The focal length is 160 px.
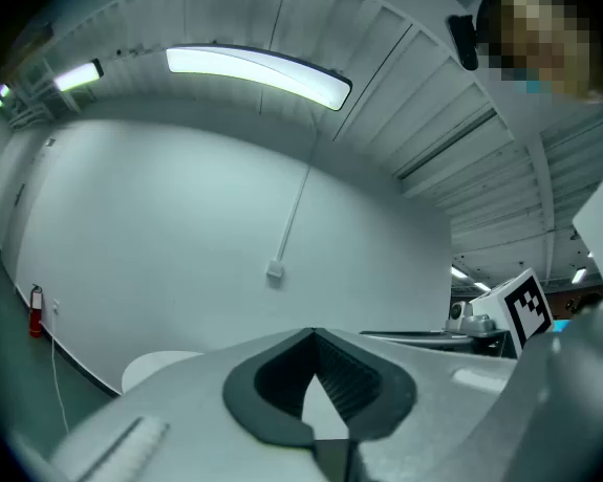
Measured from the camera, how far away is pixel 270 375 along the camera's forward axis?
59 mm

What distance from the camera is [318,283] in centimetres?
99.4

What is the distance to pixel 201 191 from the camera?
93.1cm

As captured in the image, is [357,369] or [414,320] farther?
[414,320]

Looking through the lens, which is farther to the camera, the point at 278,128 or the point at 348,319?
the point at 278,128

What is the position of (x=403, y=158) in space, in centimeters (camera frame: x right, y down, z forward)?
(94.2, -79.2, 124.6)

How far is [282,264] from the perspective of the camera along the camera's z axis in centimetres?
91.9

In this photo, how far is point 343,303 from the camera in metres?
1.007

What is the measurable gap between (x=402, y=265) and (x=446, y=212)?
4.180ft

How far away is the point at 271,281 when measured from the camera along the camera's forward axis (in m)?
0.921

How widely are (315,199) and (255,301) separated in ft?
2.595

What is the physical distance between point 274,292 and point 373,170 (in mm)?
1412

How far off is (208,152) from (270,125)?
56.4cm

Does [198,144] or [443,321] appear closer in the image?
[198,144]

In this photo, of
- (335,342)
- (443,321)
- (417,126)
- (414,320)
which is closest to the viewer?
(335,342)

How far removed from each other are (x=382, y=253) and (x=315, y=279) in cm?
62.2

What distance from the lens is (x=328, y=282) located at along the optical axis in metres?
1.015

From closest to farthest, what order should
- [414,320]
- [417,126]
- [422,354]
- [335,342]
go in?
[422,354]
[335,342]
[417,126]
[414,320]

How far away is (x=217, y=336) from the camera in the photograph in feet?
2.504

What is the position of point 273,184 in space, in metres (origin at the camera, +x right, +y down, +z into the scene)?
(-0.197, -0.390, 1.071)

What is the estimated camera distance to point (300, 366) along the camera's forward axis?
0.081 m

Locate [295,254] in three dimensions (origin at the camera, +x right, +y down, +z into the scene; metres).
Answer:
(-0.040, 0.083, 0.998)

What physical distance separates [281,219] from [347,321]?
0.825 meters
